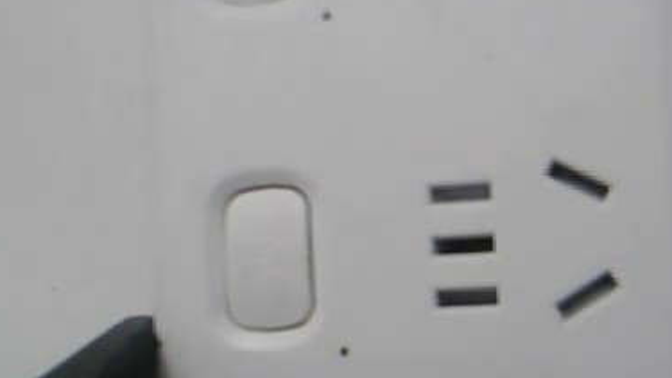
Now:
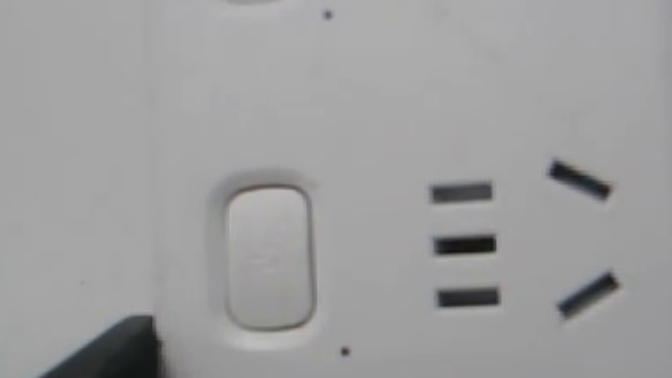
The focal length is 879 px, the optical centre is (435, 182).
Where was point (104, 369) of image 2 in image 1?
on the gripper
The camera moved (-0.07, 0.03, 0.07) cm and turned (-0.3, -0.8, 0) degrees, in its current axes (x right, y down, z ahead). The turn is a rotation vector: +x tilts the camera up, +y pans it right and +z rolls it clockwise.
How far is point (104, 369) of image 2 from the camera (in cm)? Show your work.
Match in image 1: it moves with the camera, so can't triangulate
Depth by eye ≈ 9.9 cm
